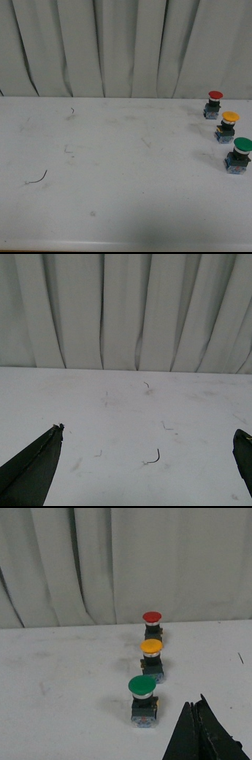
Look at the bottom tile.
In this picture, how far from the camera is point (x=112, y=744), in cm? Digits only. 40.7
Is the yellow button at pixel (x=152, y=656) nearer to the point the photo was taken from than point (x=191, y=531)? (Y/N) Y
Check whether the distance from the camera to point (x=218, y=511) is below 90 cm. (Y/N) Y
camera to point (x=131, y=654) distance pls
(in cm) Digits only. 59.9
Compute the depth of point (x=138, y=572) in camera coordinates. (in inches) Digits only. 24.7
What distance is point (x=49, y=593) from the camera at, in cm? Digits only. 67.5
